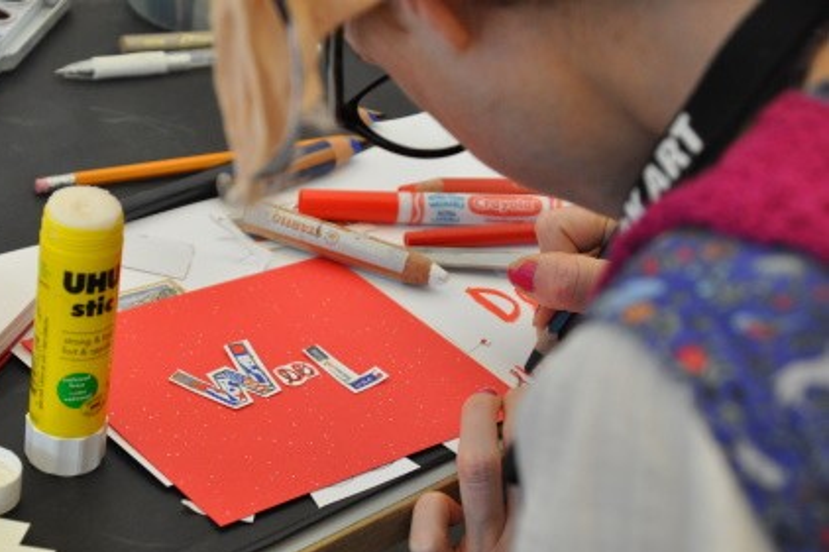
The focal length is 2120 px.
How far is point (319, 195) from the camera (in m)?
0.971
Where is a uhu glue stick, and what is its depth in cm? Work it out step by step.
Position in the image: (73, 331)
Edge pixels: (61, 474), (85, 187)
Apparent size = √((85 − 61)² + (474 − 187)²) = 288 px
Physical size ≈ 10.4 cm
Distance from the camera = focal length × physical size / apparent size = 2120 × 10.4 / 288 = 76.6 cm
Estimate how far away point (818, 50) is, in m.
0.627
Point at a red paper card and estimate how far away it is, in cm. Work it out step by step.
Position in the image: (297, 413)
Edge pixels: (112, 401), (486, 370)
Apparent size = √((486 − 112)² + (401 − 370)²) = 375 px
Physical size ≈ 15.1 cm
Distance from the camera = focal length × physical size / apparent size = 2120 × 15.1 / 375 = 85.4 cm
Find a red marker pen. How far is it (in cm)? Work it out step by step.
Position in the image: (423, 207)
Edge pixels: (299, 205), (560, 205)
Apparent size = 560 − 299 = 261 px
Physical size ≈ 12.1 cm
Distance from the camera = focal length × physical size / apparent size = 2120 × 12.1 / 261 = 98.3 cm
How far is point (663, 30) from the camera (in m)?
0.658
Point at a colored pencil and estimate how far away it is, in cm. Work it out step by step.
Position in the image: (203, 164)
Edge pixels: (34, 183), (364, 144)
Apparent size = √((364 − 34)² + (183 − 144)²) = 332 px
Physical size ≈ 15.8 cm
Distance from the camera = focal length × physical size / apparent size = 2120 × 15.8 / 332 = 100.9 cm
